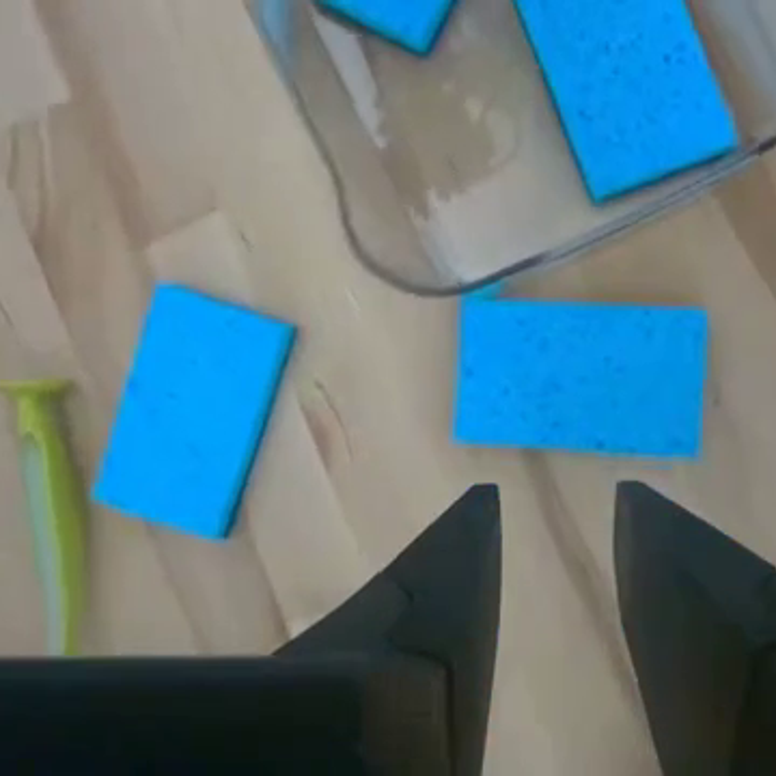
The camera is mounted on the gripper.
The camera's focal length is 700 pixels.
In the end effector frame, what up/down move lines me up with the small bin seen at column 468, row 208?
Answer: Up 2.3 centimetres.
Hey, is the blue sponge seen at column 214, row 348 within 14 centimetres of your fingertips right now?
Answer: No.
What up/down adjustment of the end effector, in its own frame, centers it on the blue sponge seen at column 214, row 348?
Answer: Down 3.4 centimetres.
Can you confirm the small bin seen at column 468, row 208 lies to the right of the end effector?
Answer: No.
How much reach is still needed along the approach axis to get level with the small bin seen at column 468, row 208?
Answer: 22.4 centimetres.
